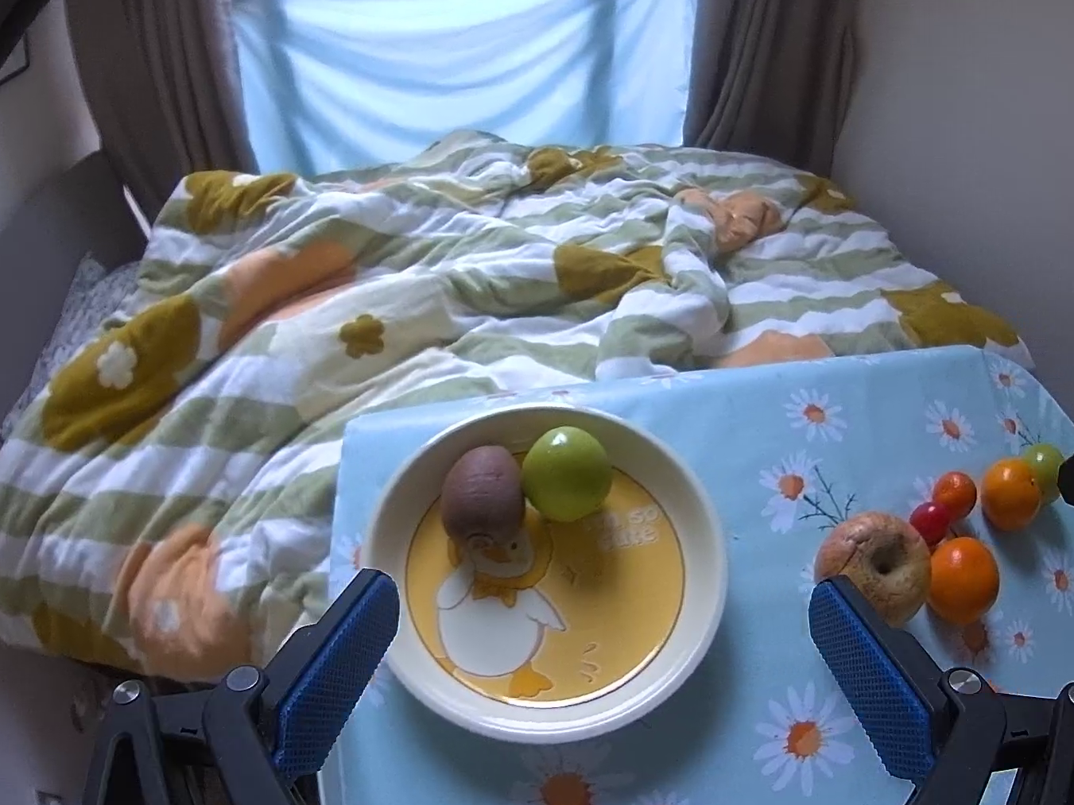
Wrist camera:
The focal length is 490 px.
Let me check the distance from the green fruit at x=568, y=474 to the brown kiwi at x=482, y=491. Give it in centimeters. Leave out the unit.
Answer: 4.8
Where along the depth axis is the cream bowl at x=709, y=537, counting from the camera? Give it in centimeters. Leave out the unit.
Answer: 26.1
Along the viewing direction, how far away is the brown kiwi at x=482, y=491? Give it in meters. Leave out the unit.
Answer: 0.260
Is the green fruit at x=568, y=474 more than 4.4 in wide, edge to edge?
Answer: no
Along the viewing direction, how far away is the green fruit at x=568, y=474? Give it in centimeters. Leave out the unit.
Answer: 26.2
